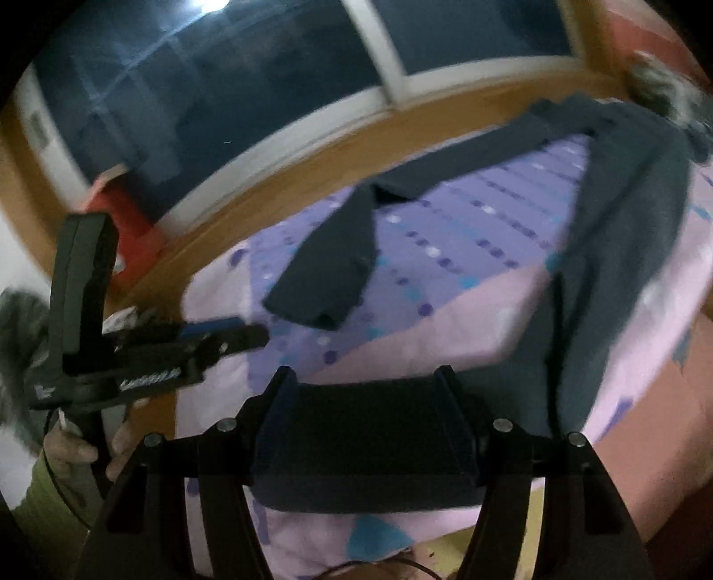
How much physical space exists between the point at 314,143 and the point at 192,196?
0.279m

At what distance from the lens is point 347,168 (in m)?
0.402

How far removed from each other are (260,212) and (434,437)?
410 mm

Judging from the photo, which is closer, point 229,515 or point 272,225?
point 229,515

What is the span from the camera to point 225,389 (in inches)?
9.52

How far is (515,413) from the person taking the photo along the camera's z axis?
0.109 metres

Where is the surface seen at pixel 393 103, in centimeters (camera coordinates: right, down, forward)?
(6.4, -38.2, 43.5)

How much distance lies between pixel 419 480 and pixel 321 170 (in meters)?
0.416

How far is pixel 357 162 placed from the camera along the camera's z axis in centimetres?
40.0

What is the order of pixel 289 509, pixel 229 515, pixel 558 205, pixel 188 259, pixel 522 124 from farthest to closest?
pixel 188 259 > pixel 522 124 > pixel 558 205 > pixel 289 509 > pixel 229 515

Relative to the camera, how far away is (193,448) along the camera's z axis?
6.5 centimetres

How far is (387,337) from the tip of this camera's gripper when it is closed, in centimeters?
8.2

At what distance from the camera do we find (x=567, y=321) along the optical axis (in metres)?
0.126

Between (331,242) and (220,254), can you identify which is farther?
(220,254)

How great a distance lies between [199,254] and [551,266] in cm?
50.2

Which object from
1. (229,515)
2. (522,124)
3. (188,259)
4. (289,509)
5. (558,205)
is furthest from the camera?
(188,259)

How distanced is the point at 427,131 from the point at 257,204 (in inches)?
12.11

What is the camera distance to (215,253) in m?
0.426

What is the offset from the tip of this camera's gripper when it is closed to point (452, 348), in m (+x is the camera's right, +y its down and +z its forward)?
(0.063, -0.001, 0.051)

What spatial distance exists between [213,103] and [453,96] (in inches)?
17.32

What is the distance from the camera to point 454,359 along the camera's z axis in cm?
17.5

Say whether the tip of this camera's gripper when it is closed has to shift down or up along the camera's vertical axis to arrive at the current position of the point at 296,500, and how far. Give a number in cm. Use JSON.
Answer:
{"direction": "down", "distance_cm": 7.5}

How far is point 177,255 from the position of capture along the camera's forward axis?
41.0cm

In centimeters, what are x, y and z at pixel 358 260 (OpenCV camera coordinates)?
(-0.3, -3.8, 27.8)

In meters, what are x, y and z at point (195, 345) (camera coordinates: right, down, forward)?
(-0.100, 0.029, 0.142)

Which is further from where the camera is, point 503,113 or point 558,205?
point 503,113

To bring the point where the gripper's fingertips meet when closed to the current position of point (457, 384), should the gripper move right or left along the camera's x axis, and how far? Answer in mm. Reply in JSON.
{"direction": "right", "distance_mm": 37}
